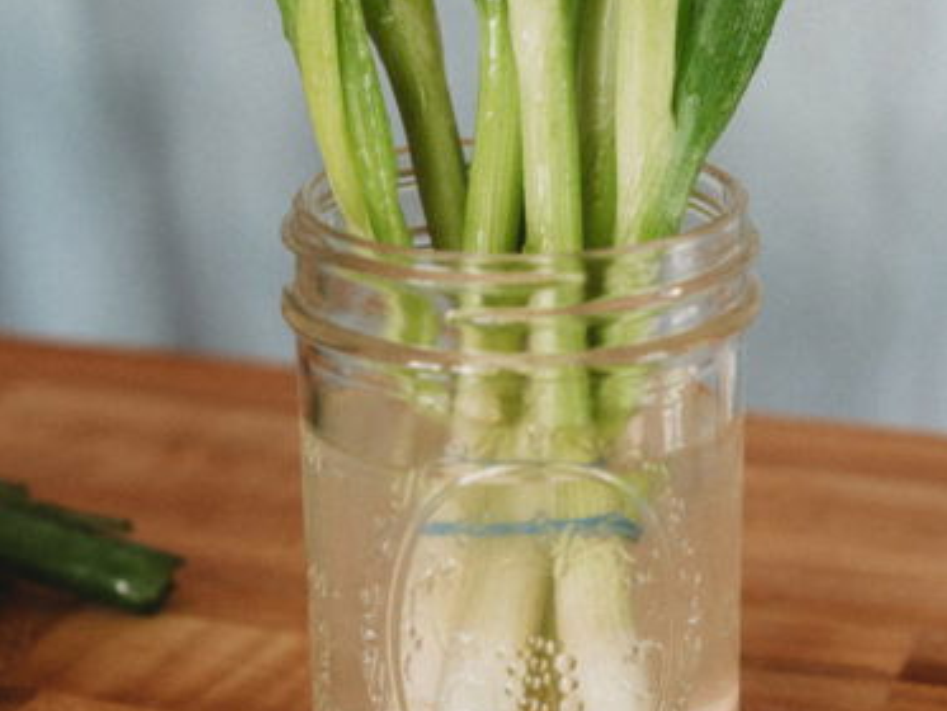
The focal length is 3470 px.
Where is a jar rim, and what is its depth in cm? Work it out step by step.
Location: (503, 265)
Edge pixels: (285, 239), (745, 224)
Apparent size = sqrt((745 - 285)^2 + (239 - 224)^2) = 460 px
True size ≈ 7.2 cm
Distance = focal length * true size / apparent size = 3470 * 7.2 / 460 = 54.3 cm
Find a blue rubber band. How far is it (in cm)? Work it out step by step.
Location: (542, 526)
Edge pixels: (422, 531), (638, 526)
Apparent size = sqrt((638 - 422)^2 + (531 - 526)^2) = 216 px
True size ≈ 3.3 cm
Distance = focal length * true size / apparent size = 3470 * 3.3 / 216 = 53.0 cm
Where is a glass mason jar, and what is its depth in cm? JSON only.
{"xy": [521, 544], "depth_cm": 52.9}
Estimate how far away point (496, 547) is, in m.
0.529
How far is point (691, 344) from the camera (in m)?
0.538
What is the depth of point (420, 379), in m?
0.535
